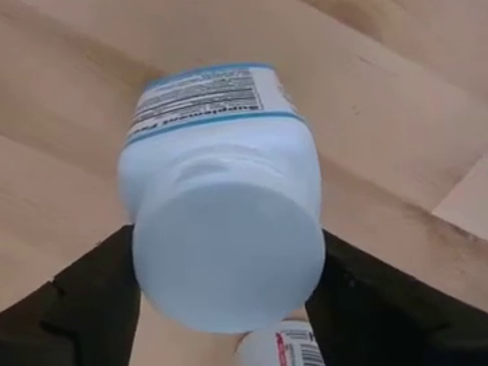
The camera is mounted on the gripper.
Query: Measured side to side, is the cap seen at (227,259) larger than 0.016 m? (yes/no)
Result: Yes.
Query: Can you estimate how far the cap seen at (227,259) is from the white medicine bottle seen at (225,211)? A rough figure will do. Answer in a sentence.
Result: Going straight from the white medicine bottle seen at (225,211) to the cap seen at (227,259) covers 0.01 m.
